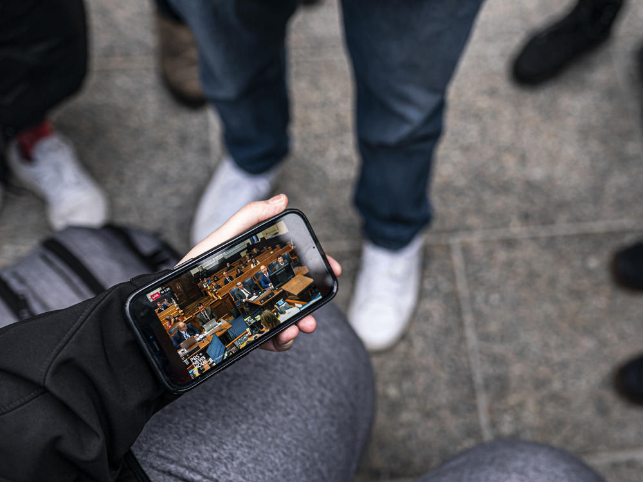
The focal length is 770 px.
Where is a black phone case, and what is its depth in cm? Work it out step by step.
Location: (196, 262)
Edges: (146, 355), (317, 239)
Span in pixels = sqrt((317 - 146)^2 + (355 - 239)^2) = 207 px
Physical span: about 14.2 cm
Distance = focal length * physical span / span in pixels = 770 * 14.2 / 207 = 52.8 cm
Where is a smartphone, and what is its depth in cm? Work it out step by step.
Location: (231, 300)
Edges: (146, 352), (320, 246)
Span in pixels = sqrt((320 - 146)^2 + (352 - 246)^2) = 204 px
Physical span: about 14.4 cm
Distance = focal length * physical span / span in pixels = 770 * 14.4 / 204 = 54.4 cm
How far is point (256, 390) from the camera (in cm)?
56.3
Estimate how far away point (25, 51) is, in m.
0.683
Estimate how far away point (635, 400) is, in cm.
79.6
